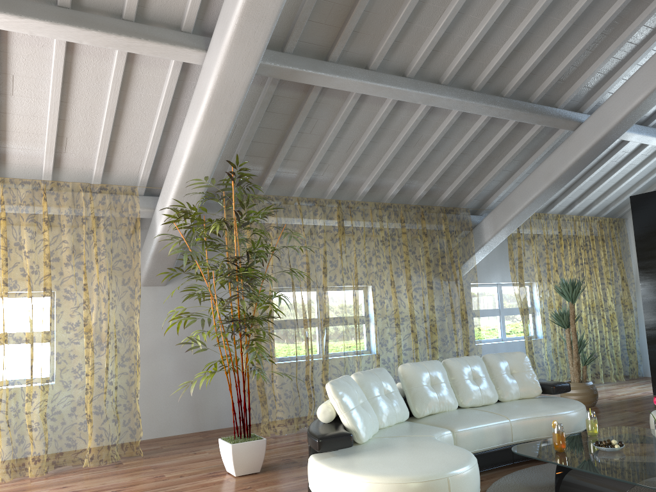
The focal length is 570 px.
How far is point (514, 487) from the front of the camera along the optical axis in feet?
12.4

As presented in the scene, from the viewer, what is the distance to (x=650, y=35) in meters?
5.91

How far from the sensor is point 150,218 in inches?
229

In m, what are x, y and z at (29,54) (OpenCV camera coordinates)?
(-2.22, -1.43, 4.22)

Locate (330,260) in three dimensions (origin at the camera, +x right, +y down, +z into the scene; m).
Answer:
(0.06, 0.30, 11.75)

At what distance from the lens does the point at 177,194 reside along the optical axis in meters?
5.13

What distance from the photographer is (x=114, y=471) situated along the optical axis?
4828mm

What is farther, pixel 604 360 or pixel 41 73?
pixel 604 360

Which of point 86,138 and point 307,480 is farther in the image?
point 86,138

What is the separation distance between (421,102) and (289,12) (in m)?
1.59

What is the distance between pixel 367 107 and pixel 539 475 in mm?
3606

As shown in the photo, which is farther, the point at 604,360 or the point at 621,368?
the point at 621,368

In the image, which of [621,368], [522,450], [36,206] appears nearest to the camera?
[522,450]

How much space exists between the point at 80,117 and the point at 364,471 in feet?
12.2

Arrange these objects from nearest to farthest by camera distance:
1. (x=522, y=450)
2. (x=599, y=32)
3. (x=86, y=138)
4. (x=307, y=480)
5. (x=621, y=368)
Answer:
(x=522, y=450)
(x=307, y=480)
(x=86, y=138)
(x=599, y=32)
(x=621, y=368)

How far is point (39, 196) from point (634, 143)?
35.3 feet

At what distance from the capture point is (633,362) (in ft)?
64.4

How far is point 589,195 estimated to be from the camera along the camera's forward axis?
8.49m

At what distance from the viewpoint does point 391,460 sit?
127 inches

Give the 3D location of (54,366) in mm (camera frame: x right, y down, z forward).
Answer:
(-5339, 2347, 11100)

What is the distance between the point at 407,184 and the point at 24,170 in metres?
4.19

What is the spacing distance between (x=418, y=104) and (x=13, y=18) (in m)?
3.68

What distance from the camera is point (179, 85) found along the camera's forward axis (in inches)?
190
